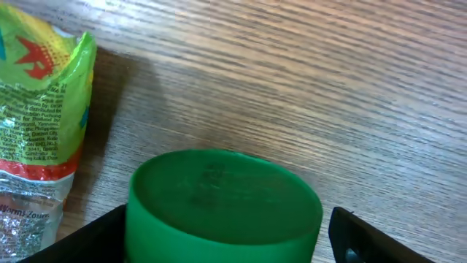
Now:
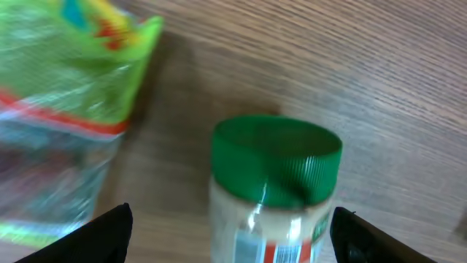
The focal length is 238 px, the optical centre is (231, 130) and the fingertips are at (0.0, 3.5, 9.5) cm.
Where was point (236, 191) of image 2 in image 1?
out of view
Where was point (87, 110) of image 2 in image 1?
[10, 151]
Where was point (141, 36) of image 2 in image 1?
[72, 56]
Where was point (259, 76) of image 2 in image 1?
[243, 102]
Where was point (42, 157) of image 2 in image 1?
out of view
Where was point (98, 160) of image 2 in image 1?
[44, 208]
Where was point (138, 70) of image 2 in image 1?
[74, 97]
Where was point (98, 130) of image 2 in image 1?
[34, 175]
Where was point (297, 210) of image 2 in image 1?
out of view
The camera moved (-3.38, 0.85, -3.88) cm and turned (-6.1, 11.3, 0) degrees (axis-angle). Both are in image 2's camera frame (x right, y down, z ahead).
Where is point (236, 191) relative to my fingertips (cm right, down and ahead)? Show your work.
Match in image 1: out of view, so can't triangulate
Depth by eye ≈ 10.5 cm
Right of the camera = (x − centre x) × depth ÷ focal length = (236 − 231) × 10.5 ÷ 238 = 0.2 cm
Down from the camera = (y − centre y) × depth ÷ focal length = (191 − 130) × 10.5 ÷ 238 = 2.7 cm
From the fingertips = (right, down, depth) − fingertips = (0.2, 2.7, 10.5) − (0.0, 3.5, 9.5) = (0.2, -0.8, 1.0) cm
Would the fingertips close on that exact spot? maybe
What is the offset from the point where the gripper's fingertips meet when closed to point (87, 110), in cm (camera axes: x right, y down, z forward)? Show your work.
Match in image 1: (10, 151)
Lens distortion: small
With the camera's turn undone = (10, 151) rotated by (6.1, -11.3, 0) degrees = (-97, 128)
Shift in x = -97 − 87 = -184 px
Pixels from centre = -97 − 231 = -328 px
Depth = (focal length × move right − pixels from centre × move ahead) ÷ shift = (238 × (-3.38) − (-328) × (-3.88)) ÷ (-184) = (-804.44 − 1272.64) ÷ (-184) = -2077.08 ÷ (-184) = 11.3 cm
Right of the camera = (x − centre x) × depth ÷ focal length = (87 − 231) × 11.3 ÷ 238 = -6.8 cm
Down from the camera = (y − centre y) × depth ÷ focal length = (110 − 130) × 11.3 ÷ 238 = -0.9 cm
From the fingertips = (right, down, depth) − fingertips = (-6.8, -0.9, 11.3) − (0.0, 3.5, 9.5) = (-6.8, -4.4, 1.8) cm
Would the fingertips close on that exact spot? no
